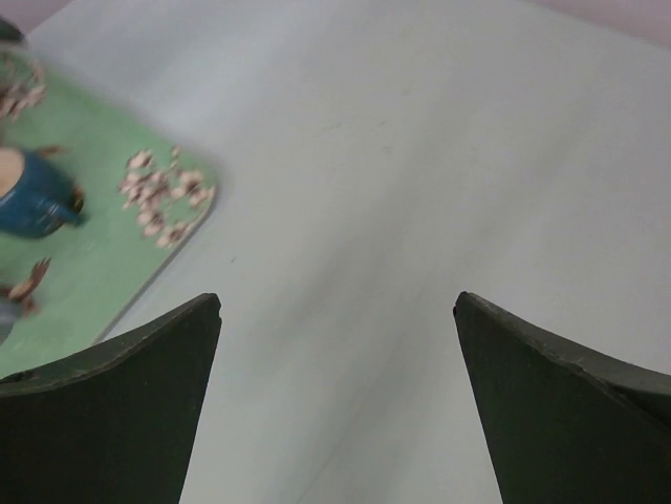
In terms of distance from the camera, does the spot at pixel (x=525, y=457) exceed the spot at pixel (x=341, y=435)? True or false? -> False
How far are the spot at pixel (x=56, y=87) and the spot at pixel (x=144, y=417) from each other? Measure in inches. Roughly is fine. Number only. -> 23
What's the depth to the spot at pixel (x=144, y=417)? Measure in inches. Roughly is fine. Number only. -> 4
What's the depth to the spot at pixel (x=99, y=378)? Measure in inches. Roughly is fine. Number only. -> 3
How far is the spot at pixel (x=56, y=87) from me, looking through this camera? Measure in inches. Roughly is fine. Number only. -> 20
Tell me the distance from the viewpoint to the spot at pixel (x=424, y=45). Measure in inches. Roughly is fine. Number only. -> 19
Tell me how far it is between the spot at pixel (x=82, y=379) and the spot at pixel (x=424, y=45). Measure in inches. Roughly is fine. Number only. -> 20
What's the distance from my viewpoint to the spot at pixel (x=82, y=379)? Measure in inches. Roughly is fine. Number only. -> 3
